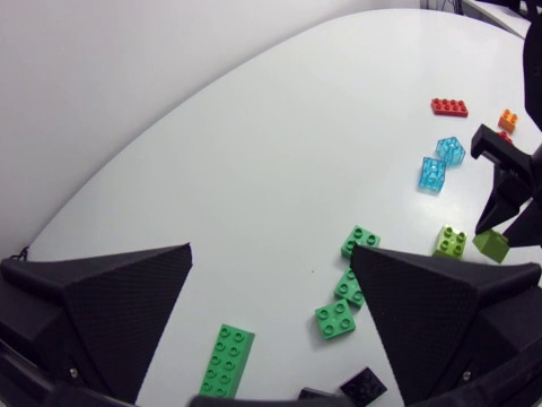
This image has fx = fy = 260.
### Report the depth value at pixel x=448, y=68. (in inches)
That's 15 inches.

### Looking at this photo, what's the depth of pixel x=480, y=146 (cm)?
The camera is 14 centimetres from pixel x=480, y=146.

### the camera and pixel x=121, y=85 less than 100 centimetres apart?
Yes

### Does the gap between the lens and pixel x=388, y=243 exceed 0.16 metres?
Yes

